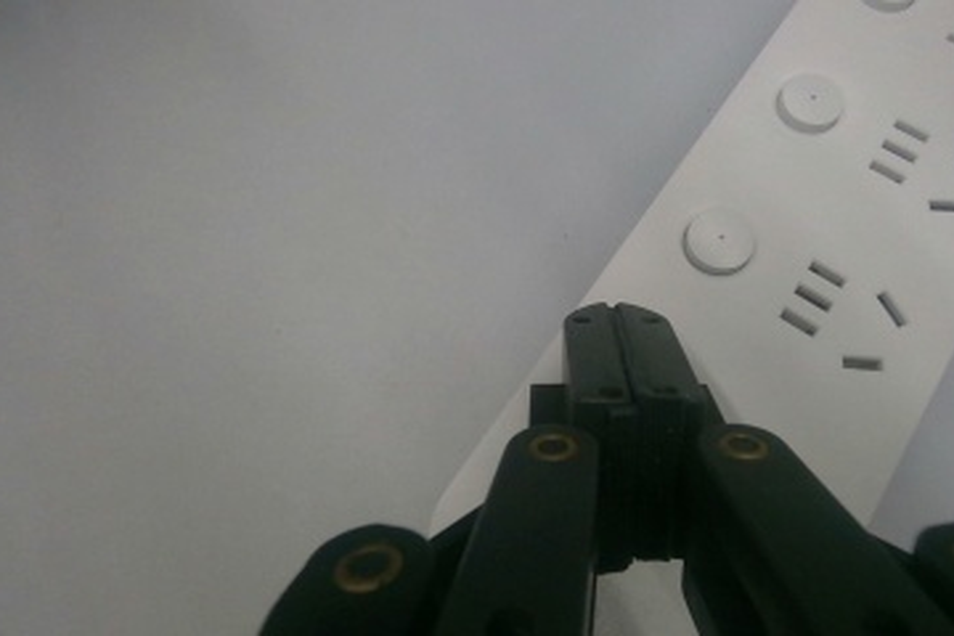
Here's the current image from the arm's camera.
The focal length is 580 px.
| the switch button at pixel <719, 242> width, estimated (inches) | 0.6 |
